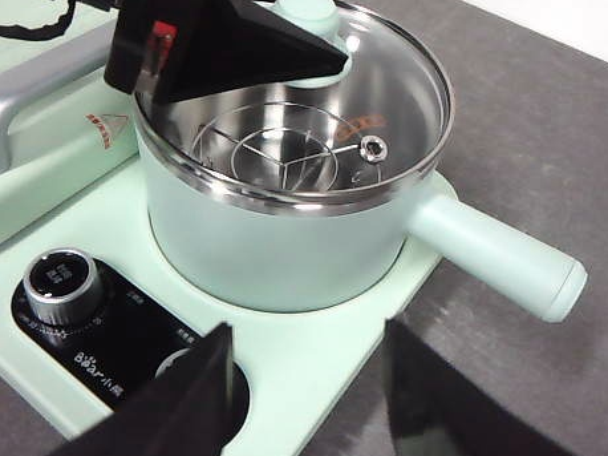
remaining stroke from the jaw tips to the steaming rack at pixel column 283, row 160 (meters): 0.220
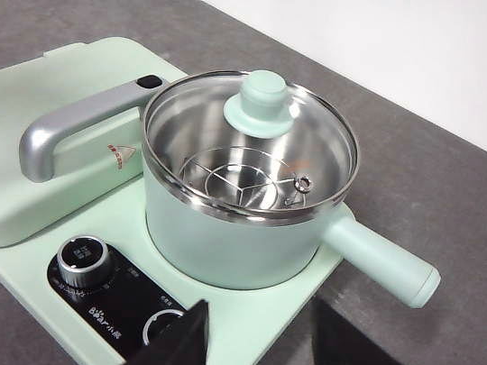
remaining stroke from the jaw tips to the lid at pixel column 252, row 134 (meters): 0.167
